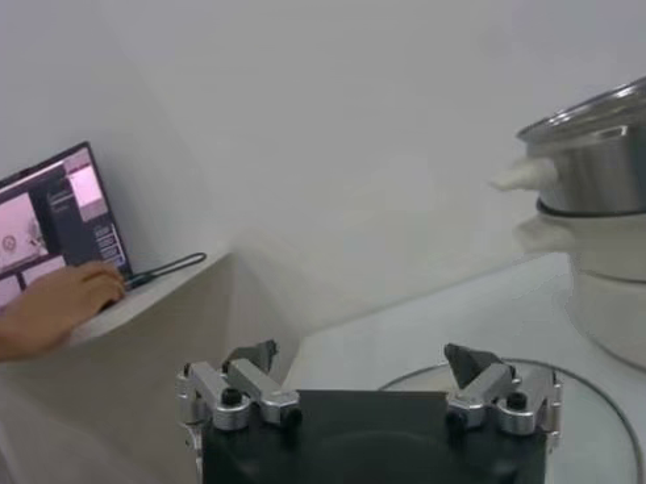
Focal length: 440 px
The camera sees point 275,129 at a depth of 73.5 centimetres.
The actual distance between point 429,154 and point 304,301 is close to 33.0 centimetres.
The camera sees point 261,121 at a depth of 73.9 centimetres.
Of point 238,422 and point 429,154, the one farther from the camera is point 429,154.
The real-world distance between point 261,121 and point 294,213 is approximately 16.3 centimetres.
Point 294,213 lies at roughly 75.2 centimetres from the camera.
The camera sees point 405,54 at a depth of 67.4 centimetres.
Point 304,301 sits 77.4 centimetres from the camera.
